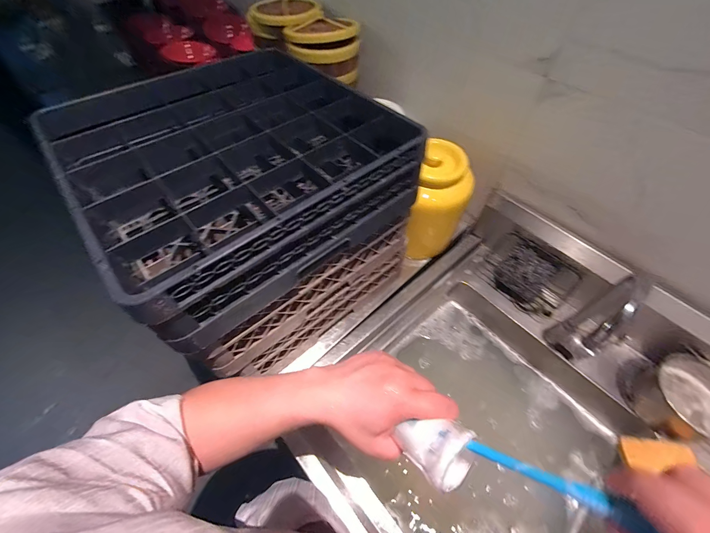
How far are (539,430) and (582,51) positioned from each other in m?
0.808

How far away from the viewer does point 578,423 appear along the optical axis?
2.403 feet

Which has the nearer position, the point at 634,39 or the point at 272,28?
the point at 634,39

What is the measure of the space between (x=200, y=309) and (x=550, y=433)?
81.8 cm

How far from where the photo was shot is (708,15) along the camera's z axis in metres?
0.449

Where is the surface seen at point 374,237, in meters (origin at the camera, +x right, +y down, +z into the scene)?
(0.037, -0.056, 0.586)

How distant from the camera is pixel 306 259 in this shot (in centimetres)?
47.1

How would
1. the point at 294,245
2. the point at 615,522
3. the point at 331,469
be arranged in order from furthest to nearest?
1. the point at 331,469
2. the point at 294,245
3. the point at 615,522

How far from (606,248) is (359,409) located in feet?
2.297

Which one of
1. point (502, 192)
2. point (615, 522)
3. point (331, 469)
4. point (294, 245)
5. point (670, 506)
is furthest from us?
point (502, 192)

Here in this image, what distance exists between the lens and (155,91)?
67.5cm

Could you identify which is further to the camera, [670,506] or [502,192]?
[502,192]

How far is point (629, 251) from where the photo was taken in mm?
660

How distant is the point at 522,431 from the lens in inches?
28.81

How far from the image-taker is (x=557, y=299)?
75.1 cm

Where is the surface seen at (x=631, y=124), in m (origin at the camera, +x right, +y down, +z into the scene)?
(0.519, -0.265, 0.572)

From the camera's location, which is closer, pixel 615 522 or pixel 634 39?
pixel 615 522

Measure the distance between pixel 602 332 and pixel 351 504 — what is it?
51.7 cm

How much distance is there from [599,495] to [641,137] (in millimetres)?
643

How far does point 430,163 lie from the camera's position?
731 mm

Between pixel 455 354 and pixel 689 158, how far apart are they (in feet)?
1.994

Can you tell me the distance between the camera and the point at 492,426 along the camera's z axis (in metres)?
0.749

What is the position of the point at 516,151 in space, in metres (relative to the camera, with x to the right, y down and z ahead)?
(0.381, -0.272, 0.719)
